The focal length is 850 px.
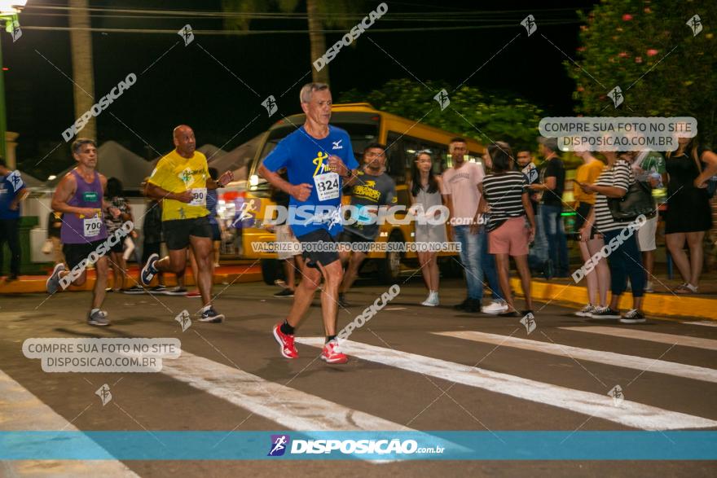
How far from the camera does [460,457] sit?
4.02 m

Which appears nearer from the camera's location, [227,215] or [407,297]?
[407,297]

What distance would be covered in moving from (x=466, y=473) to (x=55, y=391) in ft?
9.99

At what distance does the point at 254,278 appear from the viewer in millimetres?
16375

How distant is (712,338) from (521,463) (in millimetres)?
4704

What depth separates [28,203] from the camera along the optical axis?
63.9 feet

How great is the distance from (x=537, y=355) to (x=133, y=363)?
3.16m

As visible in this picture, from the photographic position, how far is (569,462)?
3918mm

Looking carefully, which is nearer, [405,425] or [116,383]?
[405,425]

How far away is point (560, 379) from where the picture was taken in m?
5.85

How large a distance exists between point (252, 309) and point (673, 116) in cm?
789

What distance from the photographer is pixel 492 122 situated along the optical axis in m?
26.2

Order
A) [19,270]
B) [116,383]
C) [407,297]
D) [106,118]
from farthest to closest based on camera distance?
[106,118], [19,270], [407,297], [116,383]

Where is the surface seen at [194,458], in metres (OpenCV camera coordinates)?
(-0.77, 1.03, 4.02)

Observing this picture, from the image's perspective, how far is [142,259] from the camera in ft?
46.4

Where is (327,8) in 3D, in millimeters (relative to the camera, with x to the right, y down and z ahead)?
(-830, -6260, 23172)

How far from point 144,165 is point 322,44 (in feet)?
28.4

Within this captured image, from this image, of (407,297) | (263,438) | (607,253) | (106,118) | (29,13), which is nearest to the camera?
(263,438)

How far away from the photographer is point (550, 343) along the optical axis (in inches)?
295

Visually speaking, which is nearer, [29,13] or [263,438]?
[263,438]

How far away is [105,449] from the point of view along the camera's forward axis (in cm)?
421

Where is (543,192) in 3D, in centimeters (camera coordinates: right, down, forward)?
(277, -70, 1282)

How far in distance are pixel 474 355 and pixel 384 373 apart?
1115 millimetres
